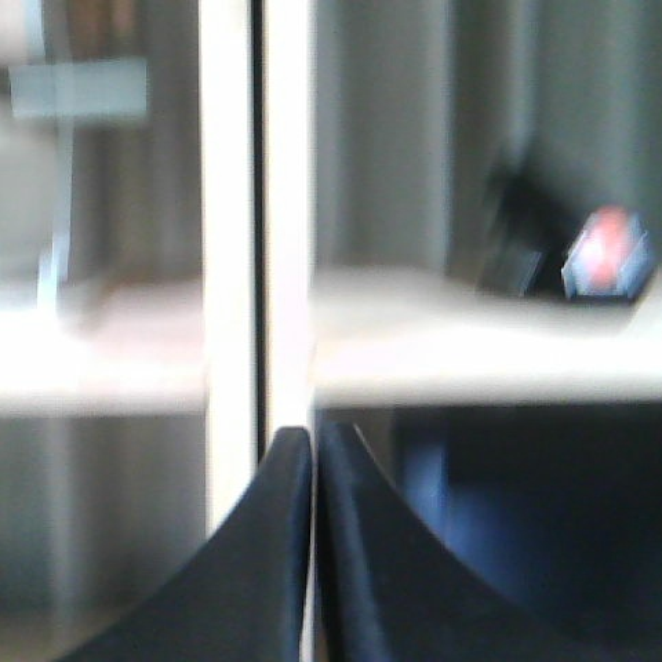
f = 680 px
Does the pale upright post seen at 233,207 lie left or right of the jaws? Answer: left
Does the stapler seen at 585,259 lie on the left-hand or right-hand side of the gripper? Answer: right
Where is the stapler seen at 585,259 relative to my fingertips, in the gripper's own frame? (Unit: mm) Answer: right by 150 mm, down by 42 mm, forward by 243 mm
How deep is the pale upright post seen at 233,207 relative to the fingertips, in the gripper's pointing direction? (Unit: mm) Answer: 169 mm
